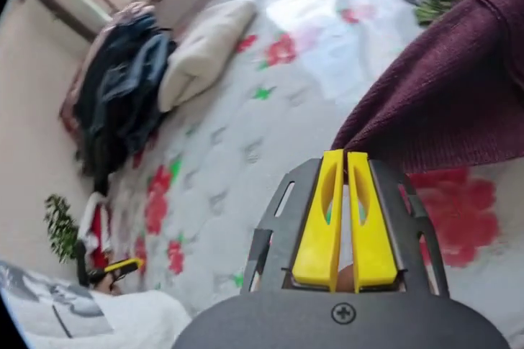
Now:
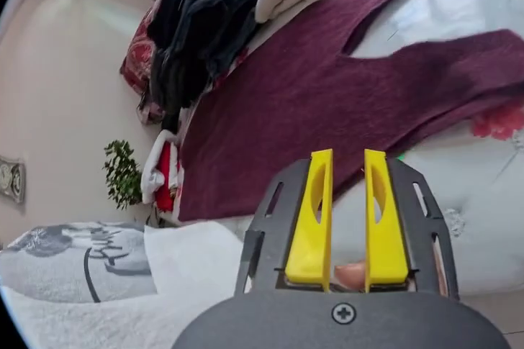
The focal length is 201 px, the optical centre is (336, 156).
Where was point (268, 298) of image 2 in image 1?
on the gripper
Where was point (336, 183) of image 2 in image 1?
hidden
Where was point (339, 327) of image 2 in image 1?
on the gripper
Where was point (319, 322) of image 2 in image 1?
on the gripper
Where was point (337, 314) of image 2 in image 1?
on the gripper
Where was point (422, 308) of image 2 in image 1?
on the gripper
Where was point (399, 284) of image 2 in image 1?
on the gripper
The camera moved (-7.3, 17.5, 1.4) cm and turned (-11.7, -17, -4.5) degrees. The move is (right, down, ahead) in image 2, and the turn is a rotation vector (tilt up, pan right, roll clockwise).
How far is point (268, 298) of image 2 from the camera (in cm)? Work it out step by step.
Match in image 1: it moves with the camera, so can't triangulate
Depth by eye: about 4.7 cm
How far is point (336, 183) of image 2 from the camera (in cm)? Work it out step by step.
Match in image 1: hidden, so can't triangulate
Depth by eye: about 28.2 cm
